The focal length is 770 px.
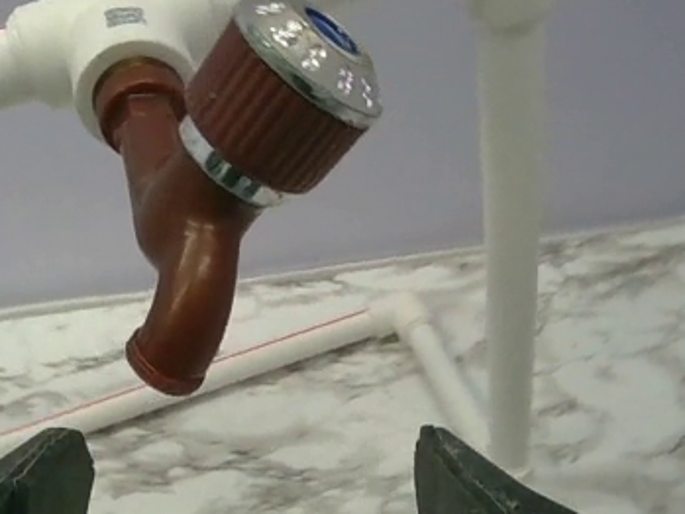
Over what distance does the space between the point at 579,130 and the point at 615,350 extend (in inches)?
7.44

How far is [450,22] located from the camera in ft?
1.996

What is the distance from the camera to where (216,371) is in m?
0.627

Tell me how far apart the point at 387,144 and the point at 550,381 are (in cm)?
23.8

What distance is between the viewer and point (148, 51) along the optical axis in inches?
8.80

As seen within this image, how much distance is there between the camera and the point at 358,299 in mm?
703

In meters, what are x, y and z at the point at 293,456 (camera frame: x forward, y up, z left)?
(0.576, -0.152, 0.038)

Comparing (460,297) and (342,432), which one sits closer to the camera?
(342,432)

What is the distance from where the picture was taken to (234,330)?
692 mm

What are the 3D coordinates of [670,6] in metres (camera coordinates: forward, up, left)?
(0.614, 0.183, -0.241)

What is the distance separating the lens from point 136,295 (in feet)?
2.474

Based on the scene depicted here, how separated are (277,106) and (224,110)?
1.2 centimetres

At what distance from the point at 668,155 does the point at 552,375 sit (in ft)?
0.762

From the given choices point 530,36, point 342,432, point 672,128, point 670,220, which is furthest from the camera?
point 670,220

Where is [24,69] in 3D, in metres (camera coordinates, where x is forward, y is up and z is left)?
(0.239, 0.058, 0.099)

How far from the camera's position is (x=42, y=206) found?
27.43 inches

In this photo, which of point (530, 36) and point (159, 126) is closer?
point (159, 126)

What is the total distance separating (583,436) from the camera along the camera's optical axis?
0.557 meters

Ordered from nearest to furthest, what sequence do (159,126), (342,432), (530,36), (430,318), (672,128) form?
(159,126) → (530,36) → (342,432) → (430,318) → (672,128)

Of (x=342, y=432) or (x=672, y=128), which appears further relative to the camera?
(x=672, y=128)

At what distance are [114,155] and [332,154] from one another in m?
0.537

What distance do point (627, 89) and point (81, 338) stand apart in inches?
20.64

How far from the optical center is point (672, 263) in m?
0.682
